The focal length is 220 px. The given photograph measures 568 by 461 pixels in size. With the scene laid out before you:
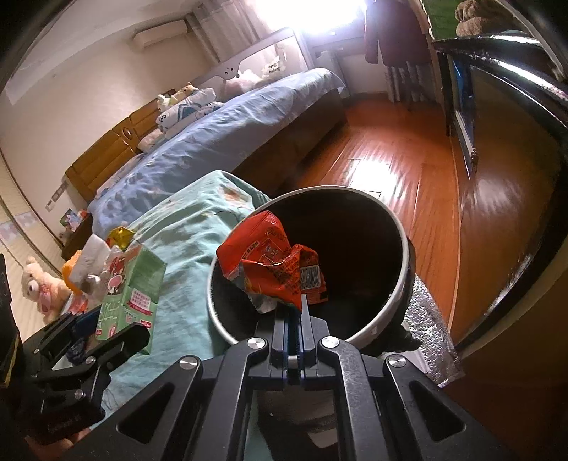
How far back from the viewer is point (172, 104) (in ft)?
4.454

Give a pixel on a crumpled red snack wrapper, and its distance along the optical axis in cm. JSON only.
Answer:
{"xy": [273, 270], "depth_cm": 10.3}

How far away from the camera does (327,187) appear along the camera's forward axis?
240mm

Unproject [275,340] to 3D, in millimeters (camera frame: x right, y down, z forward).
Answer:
(-5, 40, 83)

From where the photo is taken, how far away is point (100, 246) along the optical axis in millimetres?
210

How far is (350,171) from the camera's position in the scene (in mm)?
1033

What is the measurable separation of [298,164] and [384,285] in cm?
114.5

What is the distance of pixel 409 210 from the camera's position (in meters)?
0.744

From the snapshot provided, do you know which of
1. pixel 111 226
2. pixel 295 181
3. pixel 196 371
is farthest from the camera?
pixel 295 181

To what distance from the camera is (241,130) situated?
75.3 centimetres

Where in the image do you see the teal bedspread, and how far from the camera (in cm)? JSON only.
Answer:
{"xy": [185, 227], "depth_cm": 27.0}

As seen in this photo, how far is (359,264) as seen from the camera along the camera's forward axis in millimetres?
260

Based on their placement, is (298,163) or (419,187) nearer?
(419,187)

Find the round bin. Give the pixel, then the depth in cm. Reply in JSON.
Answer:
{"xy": [398, 227], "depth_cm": 16.9}

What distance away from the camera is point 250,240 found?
0.108 m

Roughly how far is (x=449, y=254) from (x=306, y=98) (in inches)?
41.39

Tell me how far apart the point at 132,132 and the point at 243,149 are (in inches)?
80.03

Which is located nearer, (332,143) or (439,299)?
(439,299)

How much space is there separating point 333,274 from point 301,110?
3.477ft

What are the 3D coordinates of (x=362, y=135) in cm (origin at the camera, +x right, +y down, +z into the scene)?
(48.5, -71.0, 125.4)
